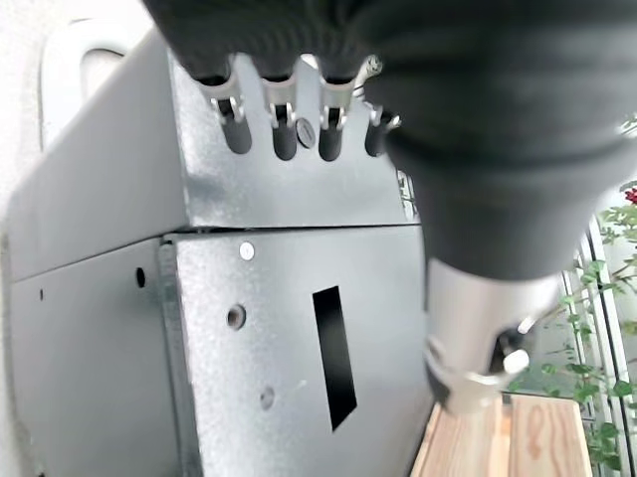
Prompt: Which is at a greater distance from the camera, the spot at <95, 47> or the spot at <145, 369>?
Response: Farther: the spot at <95, 47>

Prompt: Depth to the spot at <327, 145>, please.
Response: It's roughly 16.6 centimetres from the lens.

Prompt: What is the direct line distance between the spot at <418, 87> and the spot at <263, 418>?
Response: Around 17.0 centimetres, point to point.

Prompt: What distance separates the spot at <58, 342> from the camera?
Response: 25.9 centimetres.

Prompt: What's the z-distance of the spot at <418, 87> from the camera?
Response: That's 5.4 centimetres.

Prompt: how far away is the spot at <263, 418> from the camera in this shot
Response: The camera is 16.7 centimetres from the spot at <263, 418>.

